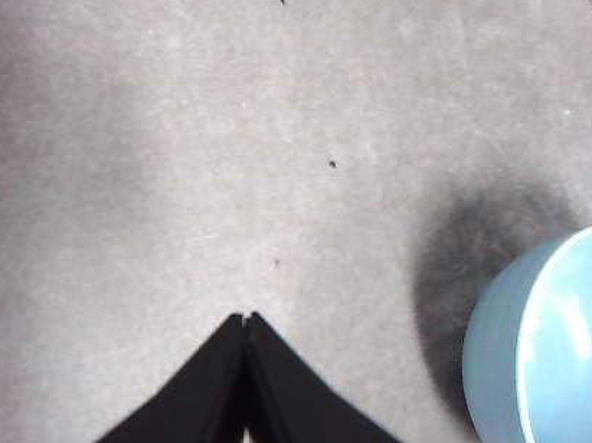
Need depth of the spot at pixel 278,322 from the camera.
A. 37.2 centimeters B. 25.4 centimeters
B
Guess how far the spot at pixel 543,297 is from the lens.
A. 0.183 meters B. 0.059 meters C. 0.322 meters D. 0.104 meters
C
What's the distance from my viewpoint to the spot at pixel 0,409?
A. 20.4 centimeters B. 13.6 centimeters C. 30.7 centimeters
A
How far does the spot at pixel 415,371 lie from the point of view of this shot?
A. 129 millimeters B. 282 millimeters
B
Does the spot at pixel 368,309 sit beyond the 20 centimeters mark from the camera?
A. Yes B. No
A
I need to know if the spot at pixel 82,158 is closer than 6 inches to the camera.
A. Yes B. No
B
